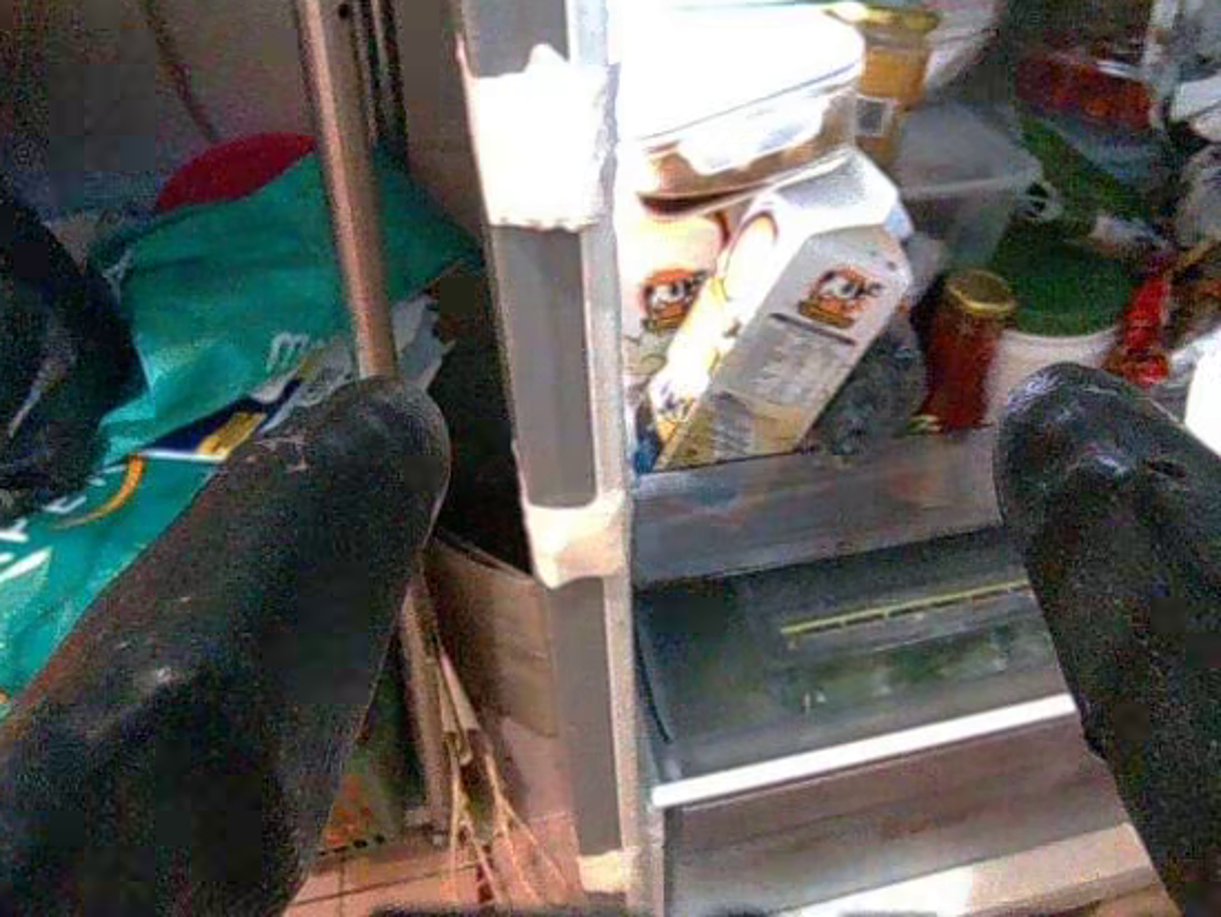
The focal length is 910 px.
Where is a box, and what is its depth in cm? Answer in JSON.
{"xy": [809, 283], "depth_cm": 44.6}
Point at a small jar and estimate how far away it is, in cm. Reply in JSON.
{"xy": [975, 307], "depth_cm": 49.3}
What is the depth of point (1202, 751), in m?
0.066
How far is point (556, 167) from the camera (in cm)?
22.9
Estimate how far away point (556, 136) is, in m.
0.225
